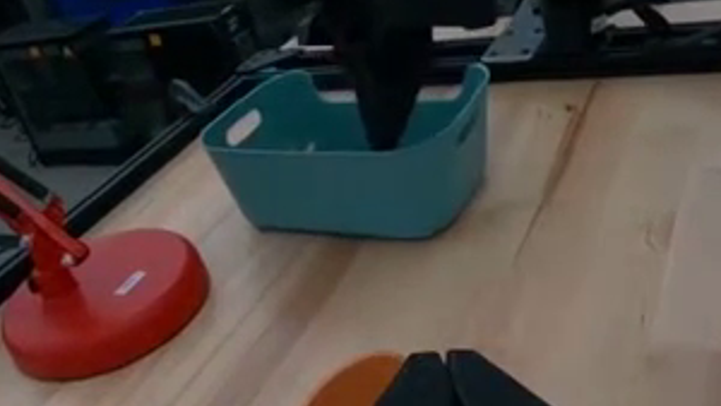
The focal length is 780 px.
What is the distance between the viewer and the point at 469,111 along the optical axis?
1.722ft

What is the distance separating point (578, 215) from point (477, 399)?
470 mm

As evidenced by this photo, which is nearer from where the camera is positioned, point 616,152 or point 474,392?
point 474,392

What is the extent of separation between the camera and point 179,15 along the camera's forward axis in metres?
2.674

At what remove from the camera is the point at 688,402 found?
371 mm

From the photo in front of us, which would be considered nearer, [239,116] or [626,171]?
[626,171]

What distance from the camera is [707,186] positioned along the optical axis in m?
0.528

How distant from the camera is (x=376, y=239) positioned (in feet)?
1.859

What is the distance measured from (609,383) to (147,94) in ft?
8.876

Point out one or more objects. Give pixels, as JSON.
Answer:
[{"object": "teal bin", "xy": [354, 152]}]

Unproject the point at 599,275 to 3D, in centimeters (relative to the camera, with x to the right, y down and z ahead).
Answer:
(14.6, 4.4, 47.2)

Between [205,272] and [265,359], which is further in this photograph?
[205,272]

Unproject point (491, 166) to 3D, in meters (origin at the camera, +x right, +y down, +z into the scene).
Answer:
(0.104, -0.028, 0.621)

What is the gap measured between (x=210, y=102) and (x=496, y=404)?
0.800 metres

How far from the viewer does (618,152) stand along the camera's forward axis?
59.4 cm

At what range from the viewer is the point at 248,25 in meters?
2.686

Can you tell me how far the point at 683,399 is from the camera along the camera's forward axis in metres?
0.373

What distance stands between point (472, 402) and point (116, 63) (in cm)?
299.7
